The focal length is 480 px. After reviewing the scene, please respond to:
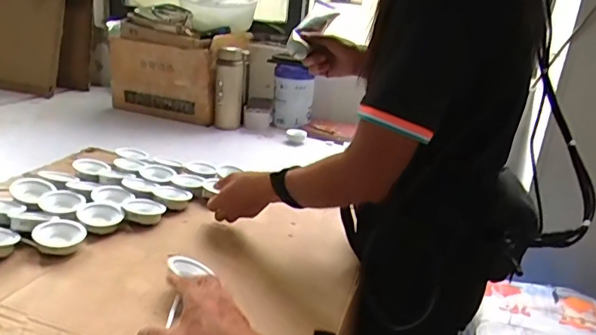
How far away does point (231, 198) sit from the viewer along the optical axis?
0.786 metres

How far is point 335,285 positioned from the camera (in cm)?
73.2

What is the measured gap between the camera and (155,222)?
858 mm

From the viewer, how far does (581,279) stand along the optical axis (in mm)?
1342

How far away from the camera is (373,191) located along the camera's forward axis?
0.654 meters

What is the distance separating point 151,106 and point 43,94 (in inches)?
16.53

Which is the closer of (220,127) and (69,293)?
(69,293)

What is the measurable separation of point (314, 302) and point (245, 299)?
9.8cm

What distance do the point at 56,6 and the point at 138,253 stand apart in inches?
50.53

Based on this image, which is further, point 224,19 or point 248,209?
point 224,19

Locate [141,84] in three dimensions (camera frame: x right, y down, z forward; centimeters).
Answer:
(-51.1, -27.2, 157.4)

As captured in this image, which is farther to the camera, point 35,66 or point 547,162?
point 35,66

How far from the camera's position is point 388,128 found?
21.77 inches

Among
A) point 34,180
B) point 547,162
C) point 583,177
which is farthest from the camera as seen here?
point 547,162

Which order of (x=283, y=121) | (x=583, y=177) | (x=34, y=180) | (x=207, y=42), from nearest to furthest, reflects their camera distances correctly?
(x=583, y=177) → (x=34, y=180) → (x=207, y=42) → (x=283, y=121)

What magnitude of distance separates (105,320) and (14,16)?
1.494m

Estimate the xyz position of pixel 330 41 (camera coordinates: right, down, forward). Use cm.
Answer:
(6.0, -22.9, 87.8)

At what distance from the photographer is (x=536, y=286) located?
111.9 cm

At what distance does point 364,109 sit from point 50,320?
46.5 centimetres

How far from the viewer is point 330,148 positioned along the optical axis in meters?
1.514

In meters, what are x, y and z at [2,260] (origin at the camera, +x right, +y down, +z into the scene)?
(-0.440, 0.139, 0.718)

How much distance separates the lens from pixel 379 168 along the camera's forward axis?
61.9 centimetres

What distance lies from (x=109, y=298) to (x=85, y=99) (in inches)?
50.51
